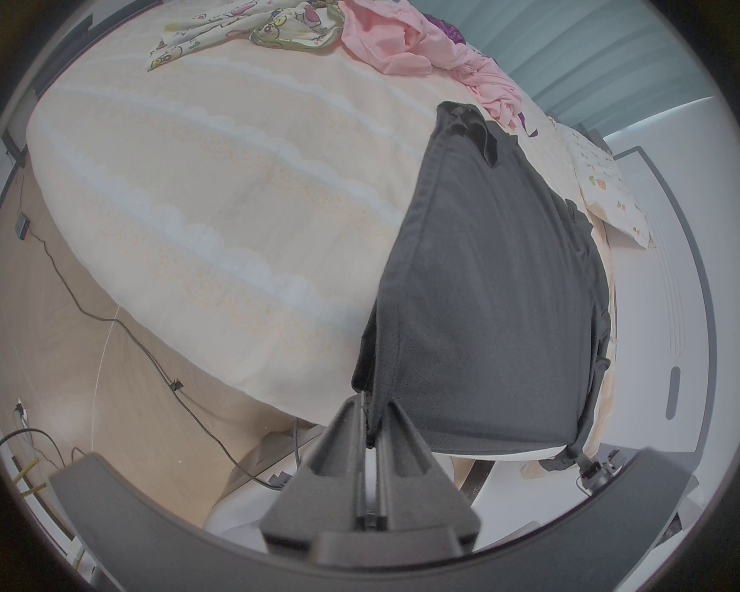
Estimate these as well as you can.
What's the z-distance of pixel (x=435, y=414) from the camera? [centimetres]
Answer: 11.1 centimetres
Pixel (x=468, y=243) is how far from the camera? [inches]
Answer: 5.5 inches
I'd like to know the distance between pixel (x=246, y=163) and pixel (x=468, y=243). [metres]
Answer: 0.162 metres
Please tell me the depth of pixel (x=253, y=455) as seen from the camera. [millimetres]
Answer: 332 millimetres
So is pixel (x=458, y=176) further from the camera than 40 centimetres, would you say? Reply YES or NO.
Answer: NO
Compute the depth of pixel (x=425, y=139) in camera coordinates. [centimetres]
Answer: 15.6 centimetres
